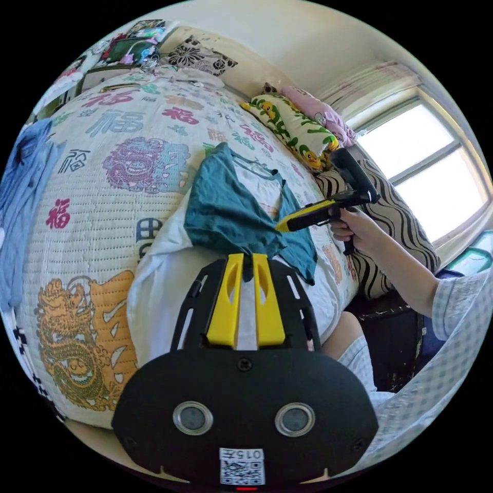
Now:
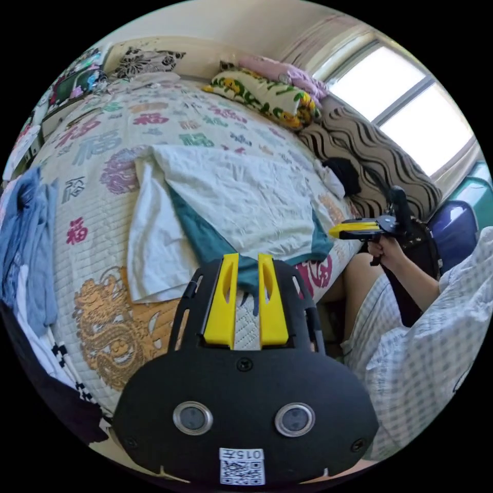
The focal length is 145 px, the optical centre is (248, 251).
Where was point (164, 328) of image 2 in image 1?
[128, 365]
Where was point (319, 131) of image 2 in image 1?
[337, 178]
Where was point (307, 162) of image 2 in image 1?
hidden
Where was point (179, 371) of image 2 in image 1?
on the gripper
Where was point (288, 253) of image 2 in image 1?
hidden
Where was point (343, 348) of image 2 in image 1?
hidden
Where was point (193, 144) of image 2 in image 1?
hidden
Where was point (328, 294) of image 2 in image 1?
hidden
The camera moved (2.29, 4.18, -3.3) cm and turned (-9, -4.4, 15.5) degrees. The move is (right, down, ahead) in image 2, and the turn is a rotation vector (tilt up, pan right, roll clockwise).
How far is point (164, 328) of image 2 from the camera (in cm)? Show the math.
In image 1: (128, 365)
Lens distortion: too large to triangulate
Depth by eye ≈ 16.9 cm
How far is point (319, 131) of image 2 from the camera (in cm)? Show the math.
In image 1: (337, 178)
Lens distortion: too large to triangulate
Depth by eye ≈ 83.6 cm
